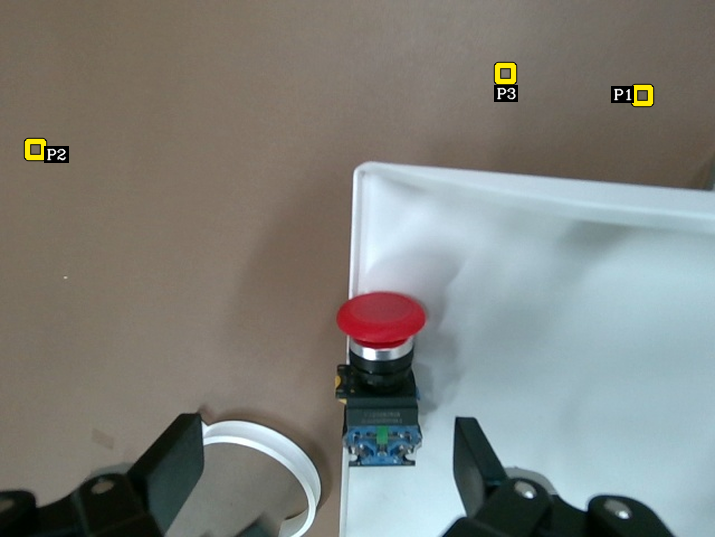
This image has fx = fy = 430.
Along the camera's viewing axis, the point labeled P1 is 27cm out.
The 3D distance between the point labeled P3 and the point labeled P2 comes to 40cm.
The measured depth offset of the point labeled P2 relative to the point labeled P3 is 10cm.
